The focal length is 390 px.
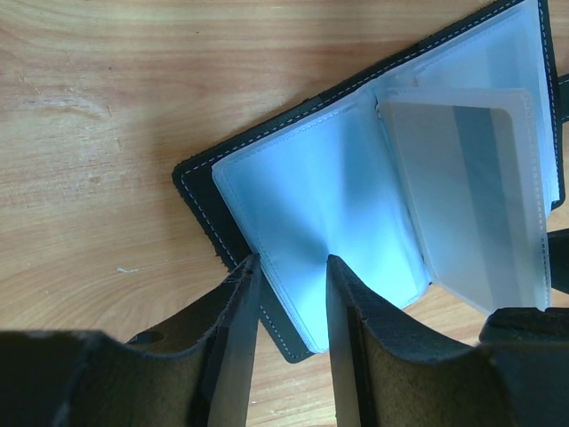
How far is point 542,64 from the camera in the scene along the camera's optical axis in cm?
14.9

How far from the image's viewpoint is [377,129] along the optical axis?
0.140 meters

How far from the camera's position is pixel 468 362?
3.4 centimetres

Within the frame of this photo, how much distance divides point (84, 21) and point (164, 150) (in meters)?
0.043

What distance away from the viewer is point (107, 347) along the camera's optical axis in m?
0.034

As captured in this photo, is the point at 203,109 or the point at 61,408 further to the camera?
the point at 203,109

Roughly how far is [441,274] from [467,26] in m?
0.097

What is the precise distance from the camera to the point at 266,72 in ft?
0.430

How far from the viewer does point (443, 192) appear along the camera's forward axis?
130mm

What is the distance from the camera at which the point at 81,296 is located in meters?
0.141

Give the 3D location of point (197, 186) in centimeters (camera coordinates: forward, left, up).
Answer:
(13.4, 3.0, 0.9)

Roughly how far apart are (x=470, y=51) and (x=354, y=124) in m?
0.051

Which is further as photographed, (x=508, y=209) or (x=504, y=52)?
(x=504, y=52)

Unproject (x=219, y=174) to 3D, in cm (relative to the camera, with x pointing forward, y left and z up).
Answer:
(13.1, 2.2, 1.3)

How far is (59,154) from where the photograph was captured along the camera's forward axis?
12.3 centimetres

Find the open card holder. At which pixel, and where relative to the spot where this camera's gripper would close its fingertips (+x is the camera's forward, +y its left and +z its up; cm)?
(312, 186), offset (-0.9, -0.7, 2.9)

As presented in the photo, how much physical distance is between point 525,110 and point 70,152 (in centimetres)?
13.1

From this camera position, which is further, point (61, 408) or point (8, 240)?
point (8, 240)
